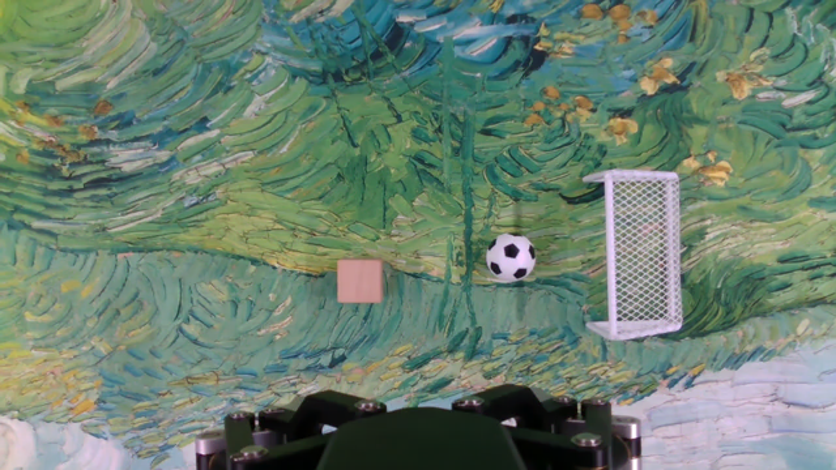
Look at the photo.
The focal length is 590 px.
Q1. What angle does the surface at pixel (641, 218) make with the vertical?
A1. 87 degrees.

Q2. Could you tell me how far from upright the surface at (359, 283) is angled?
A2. 89 degrees.

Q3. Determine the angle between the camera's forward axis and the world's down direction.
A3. 0 degrees.

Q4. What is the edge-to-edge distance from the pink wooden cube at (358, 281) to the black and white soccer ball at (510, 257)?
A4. 75 millimetres.

